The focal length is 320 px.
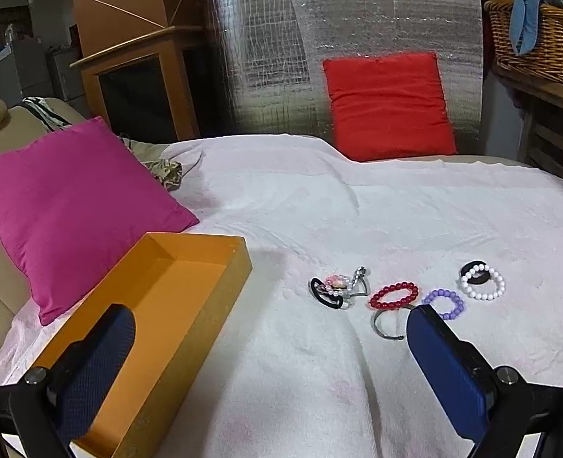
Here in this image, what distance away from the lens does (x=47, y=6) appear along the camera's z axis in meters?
3.179

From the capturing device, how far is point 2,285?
0.431 meters

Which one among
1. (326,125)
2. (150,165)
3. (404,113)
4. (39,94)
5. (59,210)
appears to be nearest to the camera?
(59,210)

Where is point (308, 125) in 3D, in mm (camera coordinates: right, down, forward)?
(106, -391, 1168)

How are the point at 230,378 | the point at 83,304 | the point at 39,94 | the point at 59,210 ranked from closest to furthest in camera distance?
the point at 230,378
the point at 83,304
the point at 59,210
the point at 39,94

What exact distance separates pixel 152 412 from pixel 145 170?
53.8 cm

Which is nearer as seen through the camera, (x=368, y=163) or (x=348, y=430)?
(x=348, y=430)

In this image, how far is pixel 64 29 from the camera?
374.4 cm

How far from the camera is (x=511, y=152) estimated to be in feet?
3.528

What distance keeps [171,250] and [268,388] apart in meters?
0.314

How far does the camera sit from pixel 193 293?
18.64 inches

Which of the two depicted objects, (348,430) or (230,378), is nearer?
(348,430)

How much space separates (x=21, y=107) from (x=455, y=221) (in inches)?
47.81

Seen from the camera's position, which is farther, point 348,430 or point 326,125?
point 326,125

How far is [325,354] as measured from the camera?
1.178ft

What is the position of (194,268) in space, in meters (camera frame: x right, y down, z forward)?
(-0.148, 0.068, 0.528)

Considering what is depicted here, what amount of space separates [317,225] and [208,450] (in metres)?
0.427

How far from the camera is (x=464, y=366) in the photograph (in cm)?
7.1

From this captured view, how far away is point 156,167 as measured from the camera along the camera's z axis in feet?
2.382

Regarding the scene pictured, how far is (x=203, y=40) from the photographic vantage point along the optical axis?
101.0 cm

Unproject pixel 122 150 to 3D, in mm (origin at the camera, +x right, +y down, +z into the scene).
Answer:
(-360, -175, 645)

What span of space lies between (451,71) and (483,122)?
26.3 centimetres

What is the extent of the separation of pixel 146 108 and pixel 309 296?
35.39 inches
